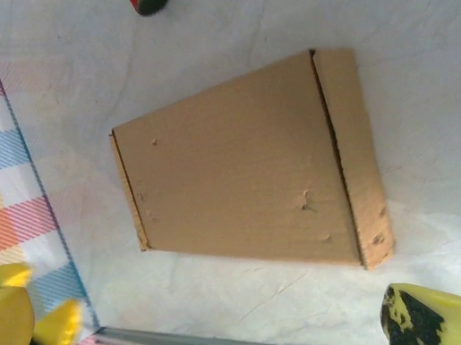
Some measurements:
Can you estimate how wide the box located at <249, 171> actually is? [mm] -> 156 mm
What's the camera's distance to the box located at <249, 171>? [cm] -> 30 cm
